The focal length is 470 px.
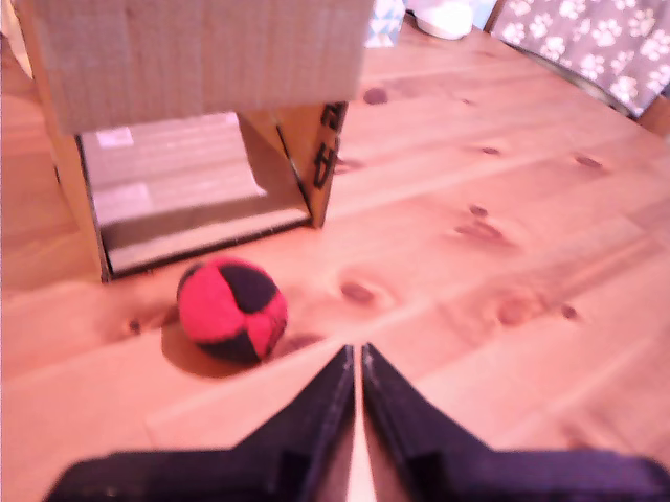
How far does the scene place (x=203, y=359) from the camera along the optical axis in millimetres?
262

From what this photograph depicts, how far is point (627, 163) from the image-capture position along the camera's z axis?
514 millimetres

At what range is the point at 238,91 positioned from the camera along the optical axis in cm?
23.7

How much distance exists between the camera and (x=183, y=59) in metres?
0.211

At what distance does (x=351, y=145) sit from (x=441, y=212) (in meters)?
0.114

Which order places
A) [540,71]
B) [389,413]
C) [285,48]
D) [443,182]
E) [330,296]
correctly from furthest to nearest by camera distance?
1. [540,71]
2. [443,182]
3. [330,296]
4. [285,48]
5. [389,413]

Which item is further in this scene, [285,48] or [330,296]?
[330,296]

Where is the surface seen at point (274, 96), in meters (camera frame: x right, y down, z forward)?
(-0.034, -0.084, 0.251)

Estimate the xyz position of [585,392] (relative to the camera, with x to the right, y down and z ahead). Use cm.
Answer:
(15.0, 8.4, 28.8)

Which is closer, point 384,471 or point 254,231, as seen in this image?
point 384,471

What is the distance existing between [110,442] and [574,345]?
0.916 feet

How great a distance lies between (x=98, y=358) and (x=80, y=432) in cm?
4.1

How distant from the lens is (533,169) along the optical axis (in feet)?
1.541

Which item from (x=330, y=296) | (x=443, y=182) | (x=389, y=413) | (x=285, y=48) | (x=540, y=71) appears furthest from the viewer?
(x=540, y=71)

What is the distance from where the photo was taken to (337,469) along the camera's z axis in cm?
8.9

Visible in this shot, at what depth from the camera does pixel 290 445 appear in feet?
0.256

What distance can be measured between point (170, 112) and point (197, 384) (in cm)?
13.9

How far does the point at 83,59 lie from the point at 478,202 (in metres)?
0.320

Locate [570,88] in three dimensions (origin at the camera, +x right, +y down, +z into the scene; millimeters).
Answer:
(314, -226, 643)

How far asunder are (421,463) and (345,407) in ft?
0.116

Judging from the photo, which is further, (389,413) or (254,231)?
(254,231)

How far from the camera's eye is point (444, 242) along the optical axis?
1.206ft

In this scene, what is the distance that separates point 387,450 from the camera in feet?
0.276
